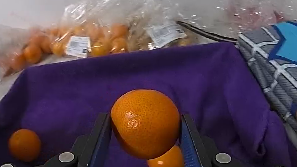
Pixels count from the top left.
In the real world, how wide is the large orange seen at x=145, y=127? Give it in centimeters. about 3.8 cm
